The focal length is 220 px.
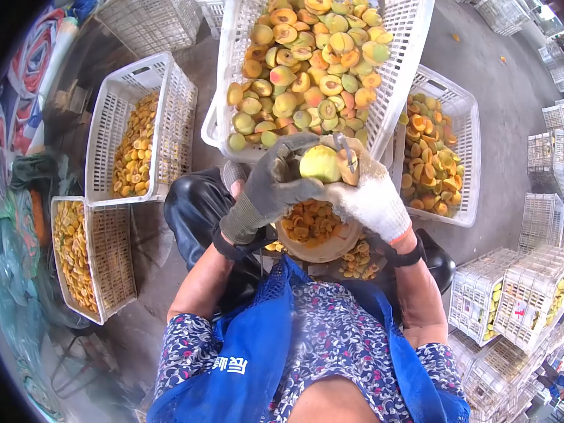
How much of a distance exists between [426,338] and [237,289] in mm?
356

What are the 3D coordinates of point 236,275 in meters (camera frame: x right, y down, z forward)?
(-0.089, 0.121, 0.394)

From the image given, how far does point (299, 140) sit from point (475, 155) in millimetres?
696

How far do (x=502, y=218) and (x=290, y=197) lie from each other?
4.211ft

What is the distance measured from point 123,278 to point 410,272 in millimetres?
1060

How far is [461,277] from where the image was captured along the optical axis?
0.720 m

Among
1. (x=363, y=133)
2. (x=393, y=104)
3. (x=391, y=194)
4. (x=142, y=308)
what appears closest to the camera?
(x=391, y=194)

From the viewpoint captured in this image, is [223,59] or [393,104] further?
[393,104]

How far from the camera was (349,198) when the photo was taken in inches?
9.72

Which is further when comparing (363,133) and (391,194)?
(363,133)

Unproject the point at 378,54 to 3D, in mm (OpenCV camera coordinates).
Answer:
(199, -346, 345)

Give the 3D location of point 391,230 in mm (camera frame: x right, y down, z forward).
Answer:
(137, 23, 247)

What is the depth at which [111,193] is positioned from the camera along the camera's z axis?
0.681 meters

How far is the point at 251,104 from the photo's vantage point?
426 millimetres

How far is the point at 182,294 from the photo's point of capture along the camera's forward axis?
302 millimetres

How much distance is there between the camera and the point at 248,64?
0.404 meters

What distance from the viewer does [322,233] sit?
0.743m

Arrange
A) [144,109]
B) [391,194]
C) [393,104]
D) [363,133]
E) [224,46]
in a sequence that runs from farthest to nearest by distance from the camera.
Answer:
1. [144,109]
2. [363,133]
3. [393,104]
4. [224,46]
5. [391,194]

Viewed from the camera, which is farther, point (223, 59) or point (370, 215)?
point (223, 59)

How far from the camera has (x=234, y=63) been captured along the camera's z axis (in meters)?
0.366

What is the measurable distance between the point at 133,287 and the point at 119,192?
45.1cm

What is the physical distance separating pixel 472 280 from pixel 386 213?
34.18 inches

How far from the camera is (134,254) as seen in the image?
0.827m
